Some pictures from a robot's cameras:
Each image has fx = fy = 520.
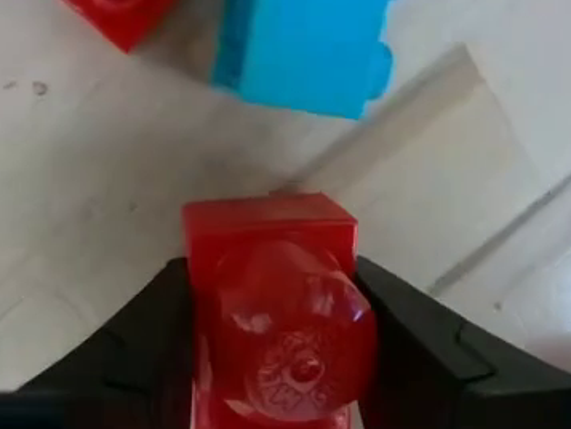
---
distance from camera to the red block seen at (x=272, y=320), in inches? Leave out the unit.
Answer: 3.0
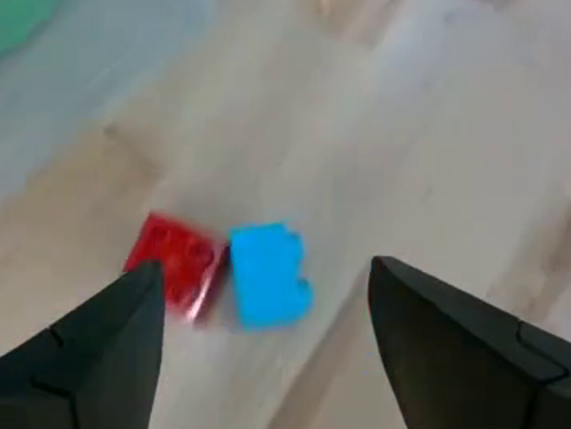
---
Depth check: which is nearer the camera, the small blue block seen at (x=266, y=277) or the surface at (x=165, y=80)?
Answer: small blue block seen at (x=266, y=277)
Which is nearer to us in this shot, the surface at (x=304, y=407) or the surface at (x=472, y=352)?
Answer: surface at (x=472, y=352)
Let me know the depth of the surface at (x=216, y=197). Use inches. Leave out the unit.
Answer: 8.3
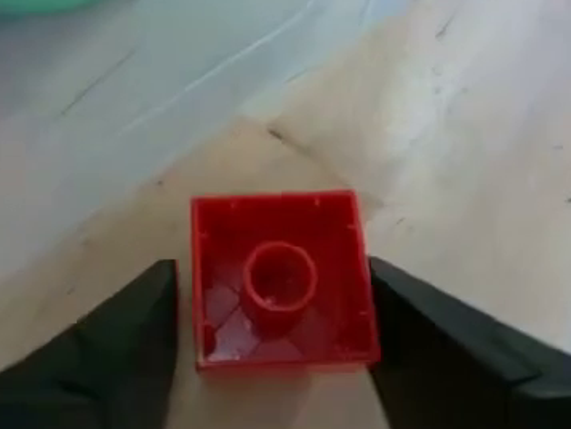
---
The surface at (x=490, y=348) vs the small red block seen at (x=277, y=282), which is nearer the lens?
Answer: surface at (x=490, y=348)
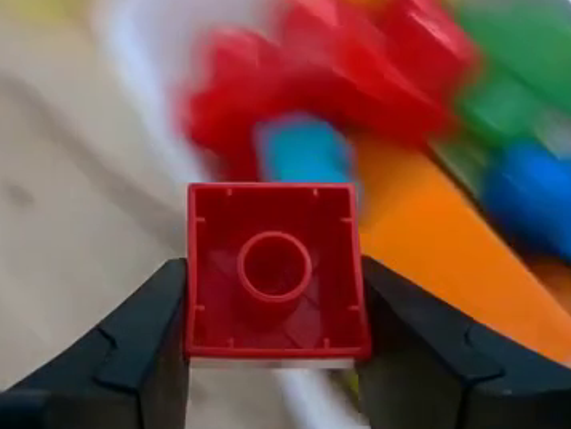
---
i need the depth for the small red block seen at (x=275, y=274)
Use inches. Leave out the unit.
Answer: 3.9
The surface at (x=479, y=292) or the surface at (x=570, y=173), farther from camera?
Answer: surface at (x=570, y=173)
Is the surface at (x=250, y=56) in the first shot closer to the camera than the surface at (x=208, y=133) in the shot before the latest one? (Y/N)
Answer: Y
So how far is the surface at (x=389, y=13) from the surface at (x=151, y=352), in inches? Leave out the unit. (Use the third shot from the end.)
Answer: 7.9
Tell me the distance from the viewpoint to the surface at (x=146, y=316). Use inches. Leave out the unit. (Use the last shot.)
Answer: 3.0
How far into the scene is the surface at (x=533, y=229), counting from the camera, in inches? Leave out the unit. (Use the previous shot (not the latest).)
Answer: 5.1
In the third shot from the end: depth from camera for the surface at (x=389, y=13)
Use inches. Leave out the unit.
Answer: 9.4
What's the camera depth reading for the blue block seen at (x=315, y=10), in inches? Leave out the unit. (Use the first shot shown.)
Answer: 2.9
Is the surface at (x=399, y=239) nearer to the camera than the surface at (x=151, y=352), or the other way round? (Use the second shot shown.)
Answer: surface at (x=151, y=352)
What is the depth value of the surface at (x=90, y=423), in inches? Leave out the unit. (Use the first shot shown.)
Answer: 1.6
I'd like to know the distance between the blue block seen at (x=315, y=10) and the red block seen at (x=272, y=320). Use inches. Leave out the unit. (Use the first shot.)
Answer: 1.8
